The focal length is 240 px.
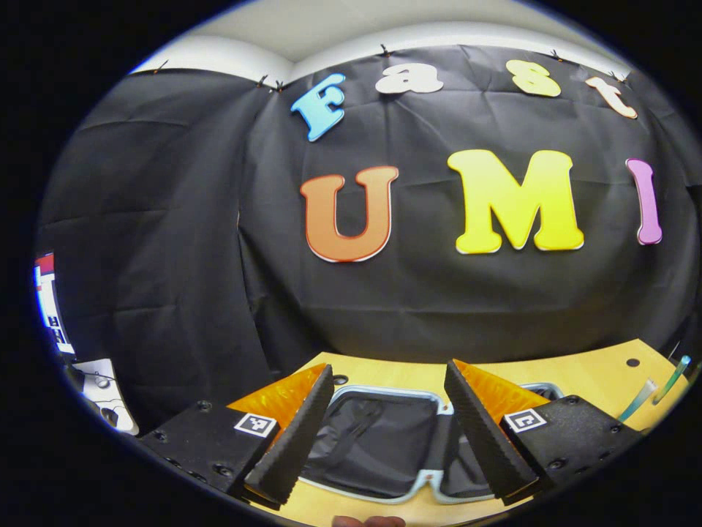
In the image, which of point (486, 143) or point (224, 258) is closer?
point (486, 143)

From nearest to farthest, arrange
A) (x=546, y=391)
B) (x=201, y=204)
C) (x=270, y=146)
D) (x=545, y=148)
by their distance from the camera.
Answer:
1. (x=546, y=391)
2. (x=545, y=148)
3. (x=201, y=204)
4. (x=270, y=146)

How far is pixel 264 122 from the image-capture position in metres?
0.729

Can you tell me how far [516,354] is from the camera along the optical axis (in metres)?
0.482

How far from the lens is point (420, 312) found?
1.917ft

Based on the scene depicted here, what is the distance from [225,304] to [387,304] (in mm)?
520

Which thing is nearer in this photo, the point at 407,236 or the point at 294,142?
the point at 407,236

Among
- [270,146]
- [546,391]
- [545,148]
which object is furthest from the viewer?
[270,146]

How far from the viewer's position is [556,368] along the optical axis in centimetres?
36.4

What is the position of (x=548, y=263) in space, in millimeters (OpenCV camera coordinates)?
(487, -2, 429)

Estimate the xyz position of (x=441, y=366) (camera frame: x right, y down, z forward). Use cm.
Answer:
(23.4, 31.8, 54.2)

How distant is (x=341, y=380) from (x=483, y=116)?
0.897 meters

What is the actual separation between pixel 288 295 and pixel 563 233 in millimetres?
835

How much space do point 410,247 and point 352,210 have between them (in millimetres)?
198

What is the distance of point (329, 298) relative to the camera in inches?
27.16

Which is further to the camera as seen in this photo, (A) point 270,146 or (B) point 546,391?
(A) point 270,146

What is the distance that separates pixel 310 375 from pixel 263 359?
2.531 feet

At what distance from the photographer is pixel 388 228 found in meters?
0.597

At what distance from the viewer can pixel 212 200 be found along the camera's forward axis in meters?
0.651

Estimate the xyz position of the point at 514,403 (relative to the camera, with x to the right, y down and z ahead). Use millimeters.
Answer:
(70, 73, 68)

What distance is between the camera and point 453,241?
53.2cm

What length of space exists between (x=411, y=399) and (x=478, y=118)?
2.592 feet

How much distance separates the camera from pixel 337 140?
63.7 centimetres
